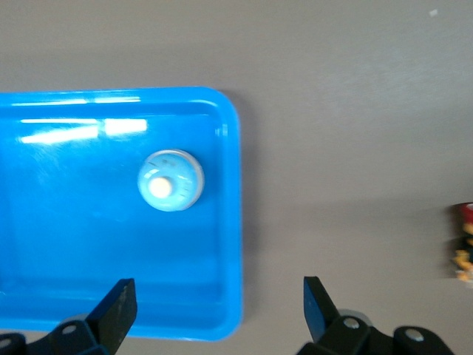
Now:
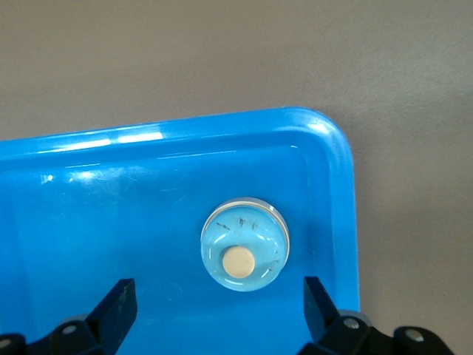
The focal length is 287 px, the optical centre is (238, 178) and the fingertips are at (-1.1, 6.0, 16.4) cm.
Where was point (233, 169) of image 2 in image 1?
[166, 128]
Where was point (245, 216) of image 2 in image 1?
[168, 158]
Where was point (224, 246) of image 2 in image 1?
[152, 177]
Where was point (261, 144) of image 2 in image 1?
[186, 111]
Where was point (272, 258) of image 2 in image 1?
[183, 187]
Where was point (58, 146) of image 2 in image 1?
[40, 100]
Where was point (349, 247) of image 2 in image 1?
[234, 183]
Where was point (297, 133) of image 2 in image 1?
[206, 105]
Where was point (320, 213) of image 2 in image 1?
[221, 162]
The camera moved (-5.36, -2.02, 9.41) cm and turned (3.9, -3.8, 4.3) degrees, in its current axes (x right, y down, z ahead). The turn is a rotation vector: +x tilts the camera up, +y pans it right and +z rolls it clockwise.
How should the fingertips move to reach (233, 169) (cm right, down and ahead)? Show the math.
In image 1: (166, 128)
Lens distortion: small
Without the rotation = (166, 128) rotated by (-3.9, 3.8, -4.3) degrees = (184, 153)
Disparity in x = 184 - 233 = -49 px
Pixels from centre = 184 - 238 = -54 px
Depth = (focal length * move right - pixels from centre * move ahead) / disparity = (287 * (-5.36) - (-54) * 9.41) / (-49) = (-1538.32 - (-508.14)) / (-49) = -1030.18 / (-49) = 21.0 cm
Right of the camera = (x - centre x) * depth / focal length = (233 - 238) * 21.0 / 287 = -0.4 cm
Down from the camera = (y - centre y) * depth / focal length = (169 - 178) * 21.0 / 287 = -0.7 cm
From the fingertips = (right, down, depth) - fingertips = (-0.4, -0.7, 21.0) - (-1.1, 6.0, 16.4) = (0.7, -6.7, 4.6) cm
Between the fingers? no
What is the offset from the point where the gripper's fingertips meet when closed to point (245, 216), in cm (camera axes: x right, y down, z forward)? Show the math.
In image 1: (168, 158)
Lens distortion: small
Without the rotation = (168, 158) rotated by (-3.9, 3.8, -4.3) degrees = (187, 182)
Disparity in x = 187 - 245 = -58 px
Pixels from centre = 187 - 238 = -51 px
Depth = (focal length * move right - pixels from centre * move ahead) / disparity = (287 * (-5.36) - (-51) * 9.41) / (-58) = (-1538.32 - (-479.91)) / (-58) = -1058.41 / (-58) = 18.2 cm
Right of the camera = (x - centre x) * depth / focal length = (245 - 238) * 18.2 / 287 = 0.4 cm
Down from the camera = (y - centre y) * depth / focal length = (216 - 178) * 18.2 / 287 = 2.4 cm
From the fingertips = (right, down, depth) - fingertips = (0.4, 2.4, 18.2) - (-1.1, 6.0, 16.4) = (1.5, -3.6, 1.8) cm
Between the fingers? no
